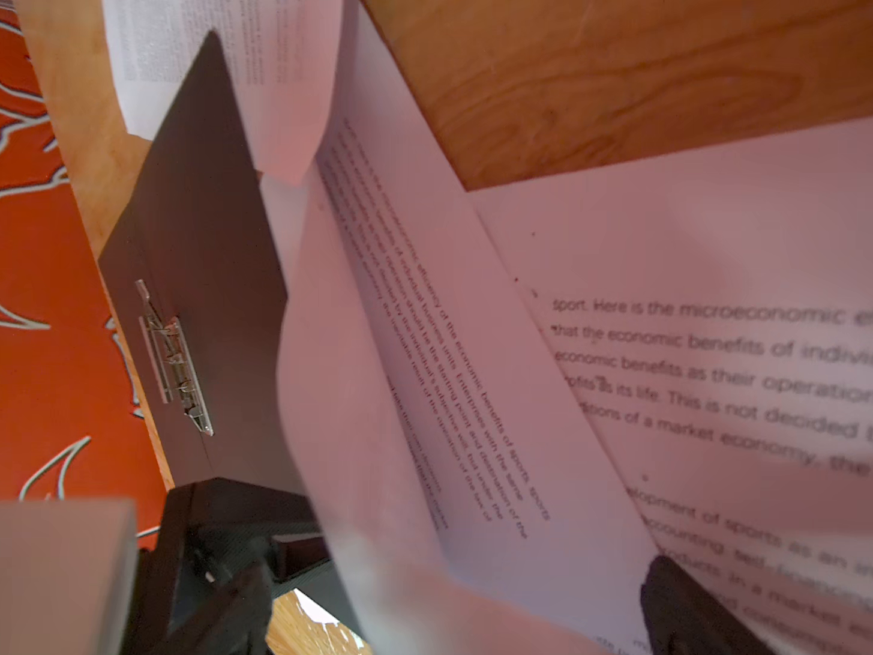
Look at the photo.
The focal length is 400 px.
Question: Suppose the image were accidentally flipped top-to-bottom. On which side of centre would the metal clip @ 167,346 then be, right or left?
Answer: Left

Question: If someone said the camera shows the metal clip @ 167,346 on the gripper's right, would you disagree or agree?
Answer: Disagree

